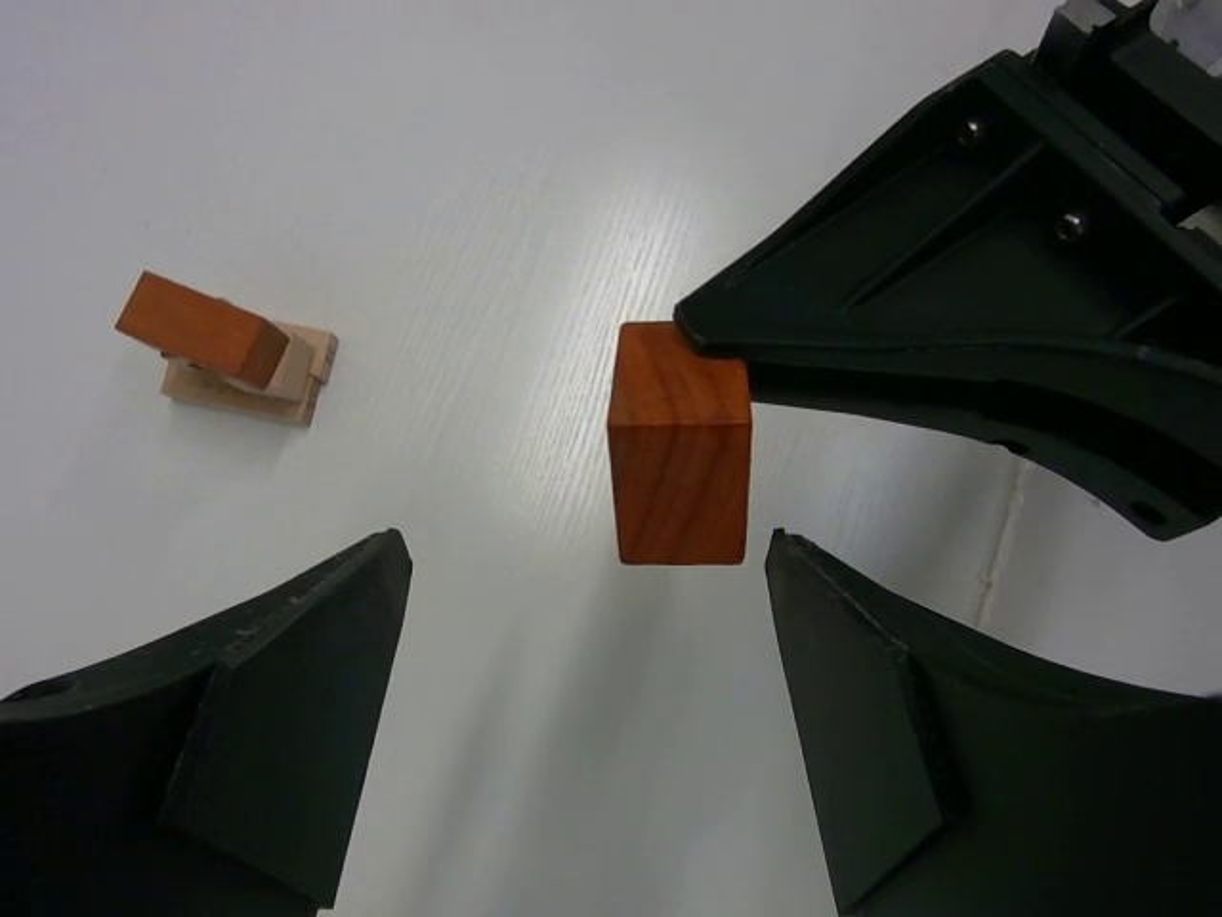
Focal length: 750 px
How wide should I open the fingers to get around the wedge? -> 2.9 centimeters
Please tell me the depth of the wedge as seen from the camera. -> 15.7 centimeters
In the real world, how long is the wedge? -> 5.4 centimeters
